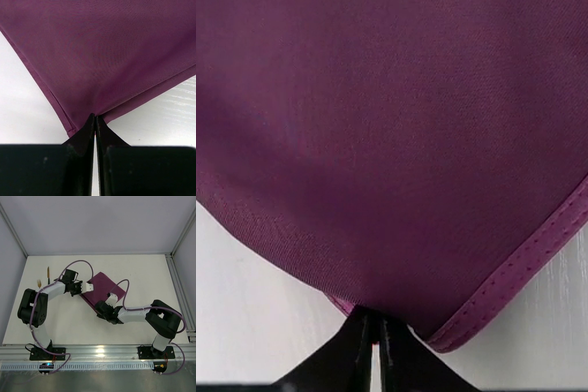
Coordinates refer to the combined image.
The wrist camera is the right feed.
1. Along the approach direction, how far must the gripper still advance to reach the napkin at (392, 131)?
That'd be 3.1 cm.
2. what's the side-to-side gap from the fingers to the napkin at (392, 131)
Probably 0.6 cm right.
